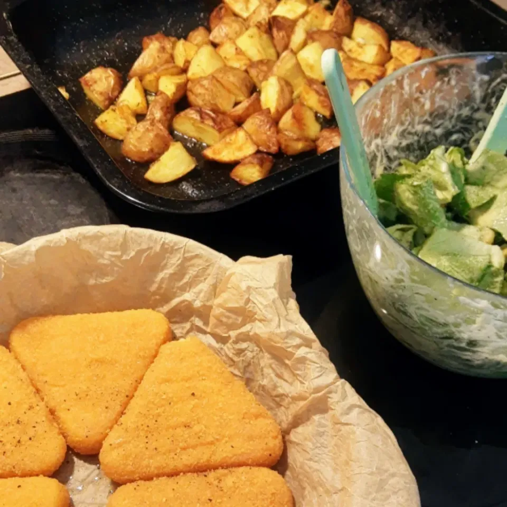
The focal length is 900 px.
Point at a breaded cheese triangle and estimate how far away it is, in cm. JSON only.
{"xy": [189, 421], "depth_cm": 53.8}
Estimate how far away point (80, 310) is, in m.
0.590
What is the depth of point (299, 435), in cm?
53.1
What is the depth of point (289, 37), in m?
0.807
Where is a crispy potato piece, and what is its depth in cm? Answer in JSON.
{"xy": [203, 125], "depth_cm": 72.7}
